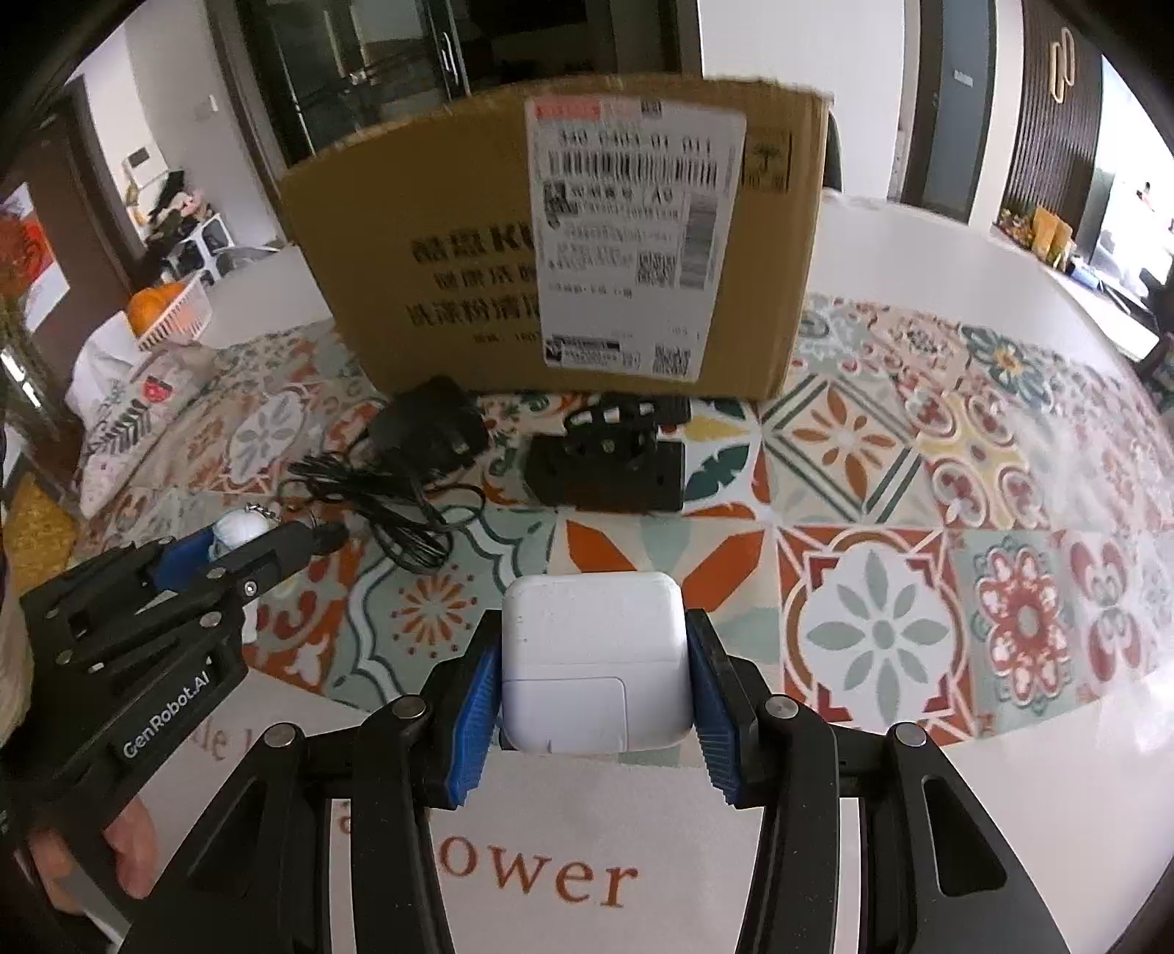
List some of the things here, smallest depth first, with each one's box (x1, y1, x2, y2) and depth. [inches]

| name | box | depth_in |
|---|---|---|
| cardboard box | [281, 76, 828, 399] | 6.2 |
| black plastic bracket | [524, 432, 685, 513] | 7.0 |
| black power adapter | [367, 376, 489, 484] | 7.7 |

